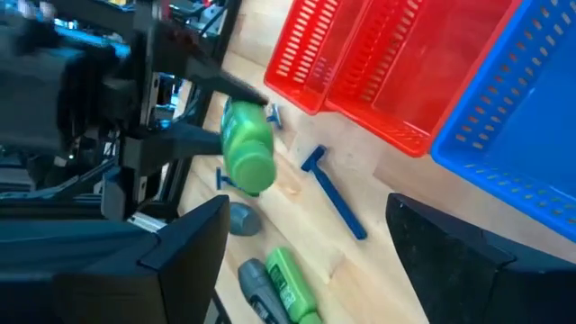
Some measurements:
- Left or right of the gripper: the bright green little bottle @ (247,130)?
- Left, judging by the image.
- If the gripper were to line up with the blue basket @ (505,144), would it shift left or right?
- The answer is right.
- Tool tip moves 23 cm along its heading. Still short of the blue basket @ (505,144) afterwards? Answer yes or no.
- no
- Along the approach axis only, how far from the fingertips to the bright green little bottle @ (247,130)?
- 51 mm more.
